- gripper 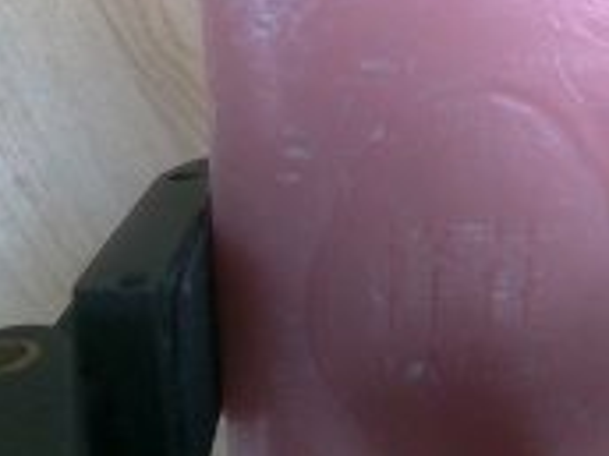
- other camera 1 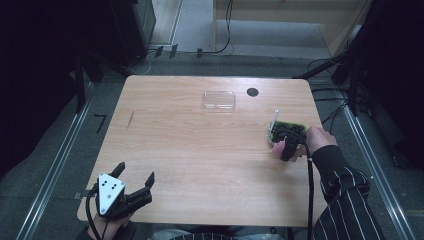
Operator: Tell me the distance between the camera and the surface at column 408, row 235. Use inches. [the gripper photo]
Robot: 2.9 inches
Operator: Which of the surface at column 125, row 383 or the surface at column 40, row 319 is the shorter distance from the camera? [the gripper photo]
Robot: the surface at column 125, row 383
